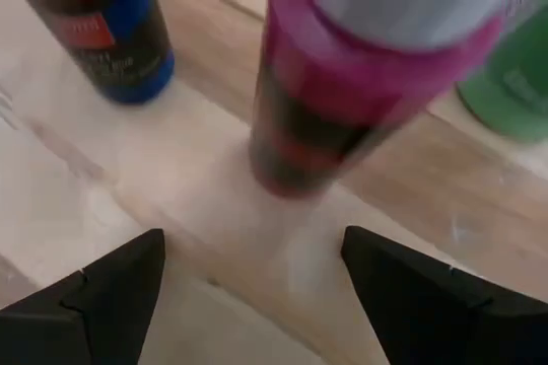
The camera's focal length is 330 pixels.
Input: Can you confirm the dark blue bottle at x=109, y=30 lies to the right of the end effector? Answer in JSON.
Output: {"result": false}
Input: sideways offset the magenta paint bottle at x=363, y=56 vs gripper
(in mm) Answer in JSON. Count right as positive.
Output: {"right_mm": 8}
Input: Based on the wrist camera, what up or down move of the end effector aligns it with the magenta paint bottle at x=363, y=56 in mm? Answer in JSON. Count down as positive.
Output: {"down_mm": -56}
Input: up/down in my cam frame to face the dark blue bottle at x=109, y=30
Answer in JSON.
Output: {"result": "up"}
Input: Checking: how far is the magenta paint bottle at x=363, y=56 from my camera right now in mm? Answer in JSON.
Output: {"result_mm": 44}
Input: Could you estimate how far the dark blue bottle at x=109, y=30 is from the camera in mm? Answer in JSON.
Output: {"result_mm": 86}
